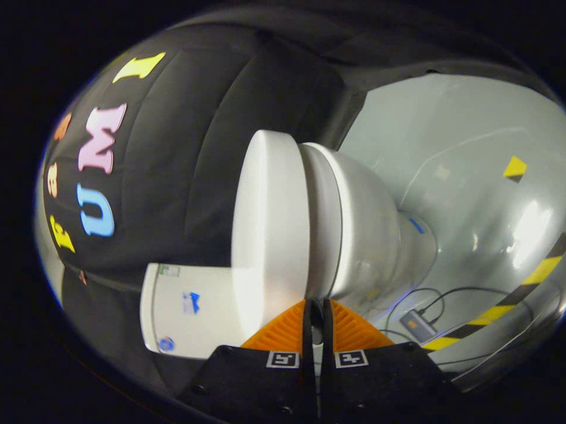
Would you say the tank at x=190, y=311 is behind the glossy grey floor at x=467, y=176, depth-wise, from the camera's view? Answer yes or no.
Yes.
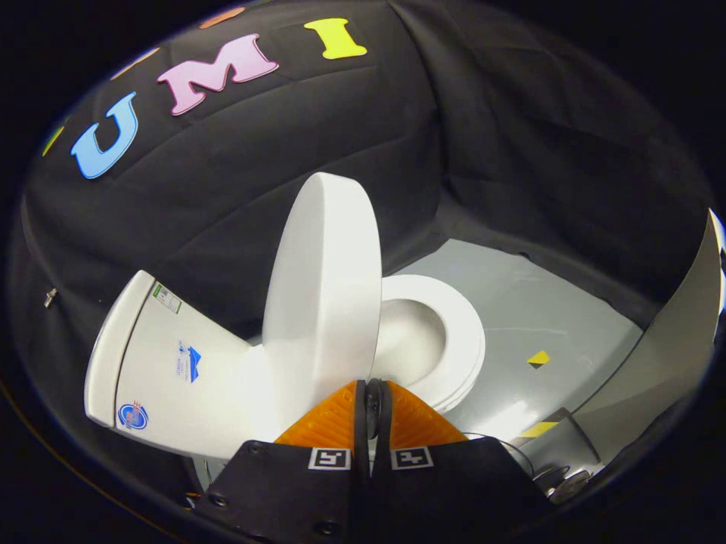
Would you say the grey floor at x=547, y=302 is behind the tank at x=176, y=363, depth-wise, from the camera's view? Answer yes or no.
Yes.
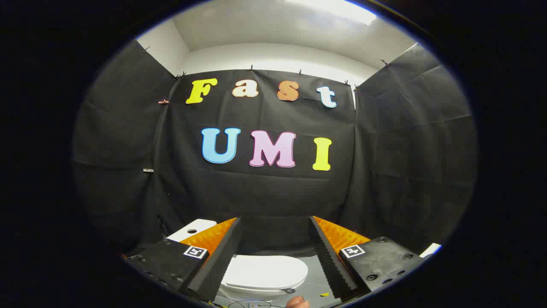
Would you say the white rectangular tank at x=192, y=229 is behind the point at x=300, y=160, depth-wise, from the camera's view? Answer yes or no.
No.
